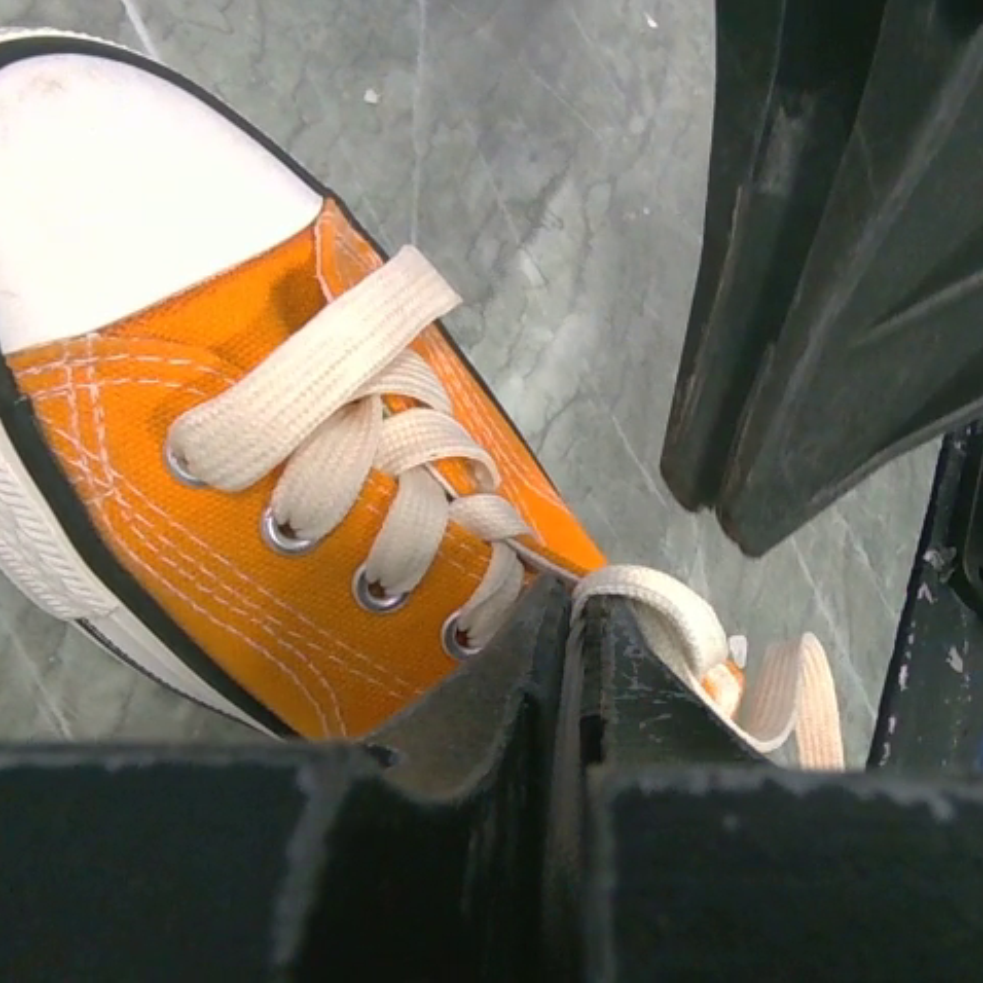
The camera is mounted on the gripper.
Is the gripper's horizontal pixel coordinate smaller or larger than the shoe located at 208,432's, when x is measured from the left edge of the camera image?
larger
To wedge a folded napkin into the gap between the shoe located at 208,432 and the lowest eyelet located at 377,601, which side of the shoe located at 208,432 should it go against, from the camera's view: left or right?
right
